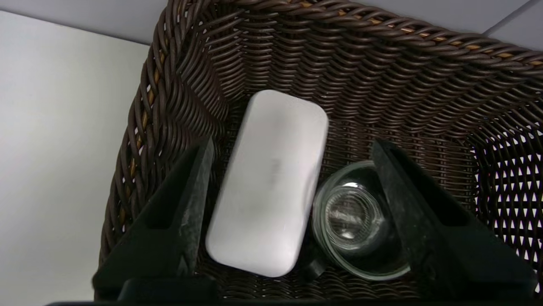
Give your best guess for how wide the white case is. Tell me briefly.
About 6.6 cm across.
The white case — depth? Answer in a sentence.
The white case sits about 19.8 cm away.
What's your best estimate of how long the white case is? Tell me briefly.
Estimated 13.2 cm.
